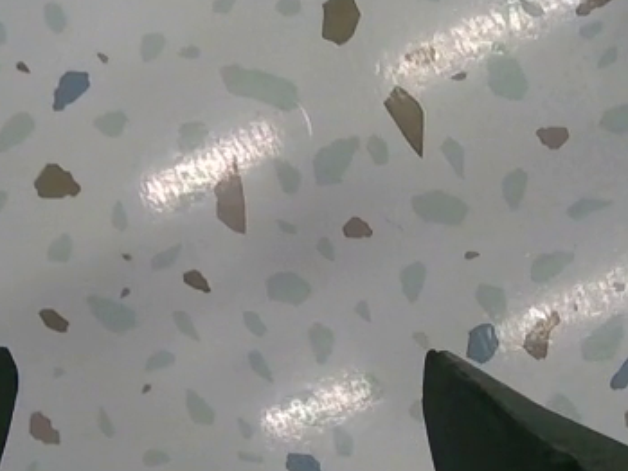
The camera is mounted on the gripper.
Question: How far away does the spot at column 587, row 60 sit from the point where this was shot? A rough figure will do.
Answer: Estimated at 26 centimeters.

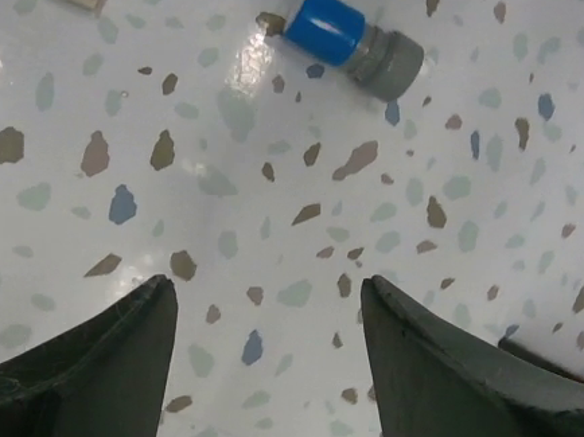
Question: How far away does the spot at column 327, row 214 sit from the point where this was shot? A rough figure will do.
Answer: Estimated at 29 centimeters.

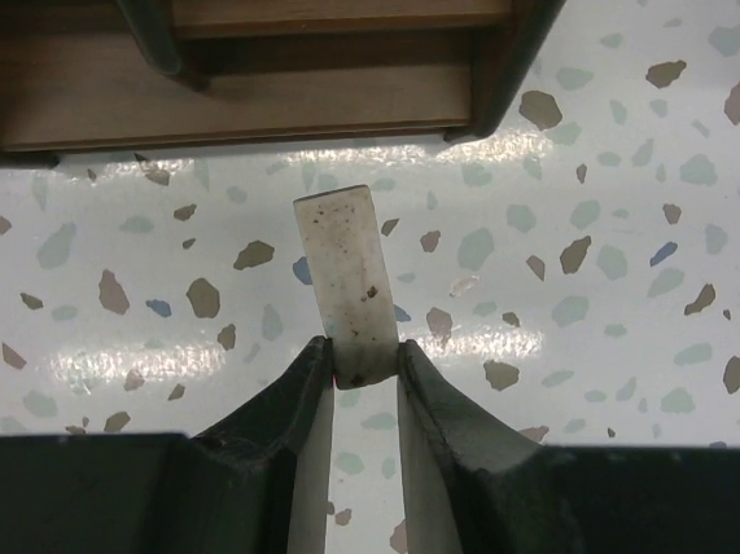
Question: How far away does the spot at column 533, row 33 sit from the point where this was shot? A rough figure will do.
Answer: Estimated at 14 centimeters.

